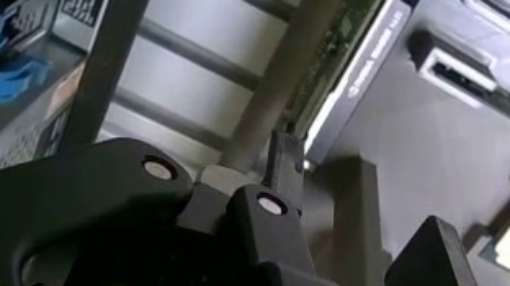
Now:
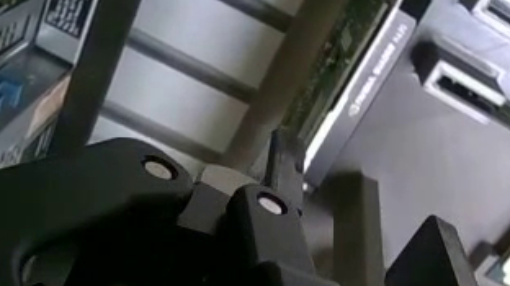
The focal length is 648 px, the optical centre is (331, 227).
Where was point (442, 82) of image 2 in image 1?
[436, 68]
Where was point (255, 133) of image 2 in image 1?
[260, 118]
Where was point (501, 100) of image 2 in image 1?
[492, 86]
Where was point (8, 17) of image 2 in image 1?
[29, 5]
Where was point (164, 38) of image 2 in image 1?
[173, 27]
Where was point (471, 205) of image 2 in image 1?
[465, 187]
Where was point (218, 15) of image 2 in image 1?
[224, 6]
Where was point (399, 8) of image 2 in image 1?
out of view
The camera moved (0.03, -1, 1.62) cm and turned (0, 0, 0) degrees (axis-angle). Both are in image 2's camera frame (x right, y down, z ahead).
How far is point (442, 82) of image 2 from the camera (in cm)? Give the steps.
Same point in image 1: (436, 68)
Lens distortion: small
With the camera's turn undone = (436, 68) rotated by (0, 0, 0) degrees = (436, 68)
Disparity in y = 68 − 82 = -14 px
Pixels from centre = 68 − 227 = -159 px
Depth = (focal length × move down − pixels from centre × move ahead) ÷ disparity = (648 × (-1) − (-159) × 1.62) ÷ (-14) = (-648 − (-257.58)) ÷ (-14) = -390.42 ÷ (-14) = 27.9 cm
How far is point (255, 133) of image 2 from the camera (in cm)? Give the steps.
Same point in image 1: (260, 118)
Lens distortion: small
With the camera's turn undone = (260, 118) rotated by (0, 0, 0) degrees = (260, 118)
Disparity in y = 118 − 133 = -15 px
Pixels from centre = 118 − 227 = -109 px
Depth = (focal length × move down − pixels from centre × move ahead) ÷ disparity = (648 × (-1) − (-109) × 1.62) ÷ (-15) = (-648 − (-176.58)) ÷ (-15) = -471.42 ÷ (-15) = 31.4 cm
